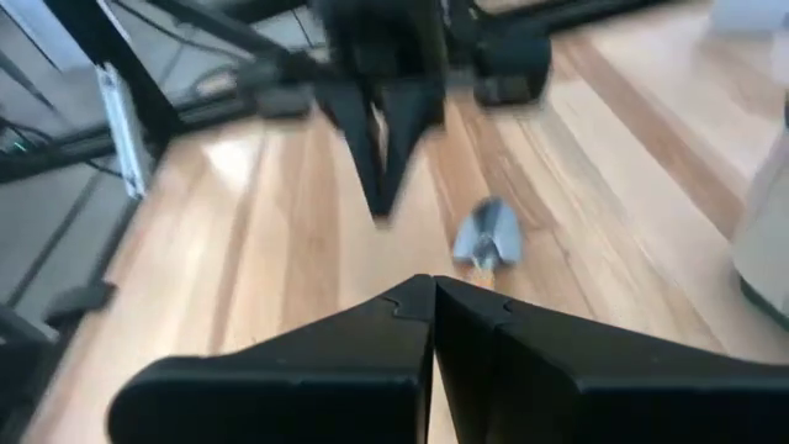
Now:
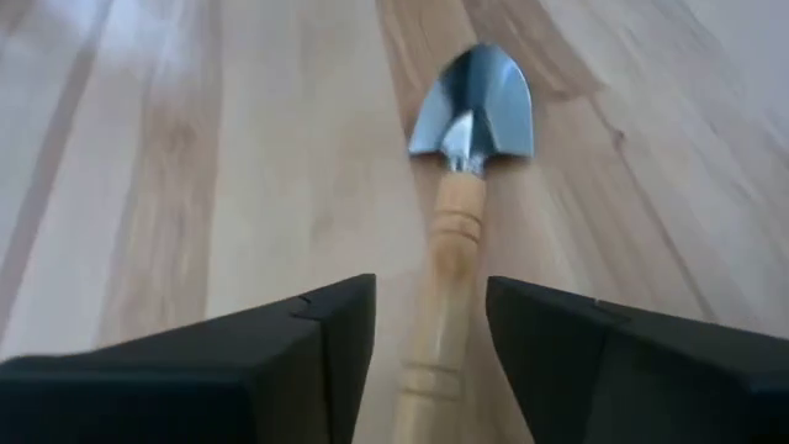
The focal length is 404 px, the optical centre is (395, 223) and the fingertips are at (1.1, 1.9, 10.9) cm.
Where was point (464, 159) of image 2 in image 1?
[483, 261]
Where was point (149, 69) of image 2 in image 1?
[291, 207]
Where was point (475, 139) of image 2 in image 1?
[488, 251]
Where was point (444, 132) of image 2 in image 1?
[473, 246]
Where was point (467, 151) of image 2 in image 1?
[485, 257]
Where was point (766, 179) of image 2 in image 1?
[642, 280]
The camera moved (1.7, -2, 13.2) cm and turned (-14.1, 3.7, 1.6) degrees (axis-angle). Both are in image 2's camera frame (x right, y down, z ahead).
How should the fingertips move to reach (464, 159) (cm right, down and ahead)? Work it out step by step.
In image 1: (483, 261)
Lens distortion: small
Corrected for the turn = (483, 261) rotated by (14.1, -3.7, -1.6) degrees = (456, 159)
Shift in x = 456 - 464 = -8 px, too small to triangulate
Depth by eye ≈ 14.8 cm
Right of the camera = (x - centre x) · depth / focal length = (464 - 395) · 14.8 / 404 = 2.5 cm
Down from the camera = (y - centre y) · depth / focal length = (159 - 223) · 14.8 / 404 = -2.3 cm
Offset = (right, down, depth) - fingertips = (2.5, -2.3, 14.8) - (1.1, 1.9, 10.9) = (1.4, -4.2, 3.9) cm
Between the fingers? no
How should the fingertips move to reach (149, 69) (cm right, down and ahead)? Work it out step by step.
In image 1: (291, 207)
Lens distortion: small
Corrected for the turn = (291, 207) rotated by (14.1, -3.7, -1.6) degrees = (256, 107)
Shift in x = 256 - 149 = 107 px
Pixels from centre = 256 - 395 = -139 px
Depth = (focal length · move right - pixels from centre · move ahead) / shift = (404 · 1.7 - (-139) · 13.2) / 107 = (686.8 - (-1834.8)) / 107 = 2521.6 / 107 = 23.6 cm
Right of the camera ≈ -14.5 cm
Down from the camera ≈ -9.1 cm
Offset = (right, down, depth) - fingertips = (-14.5, -9.1, 23.6) - (1.1, 1.9, 10.9) = (-15.6, -11.0, 12.7) cm
Between the fingers? no
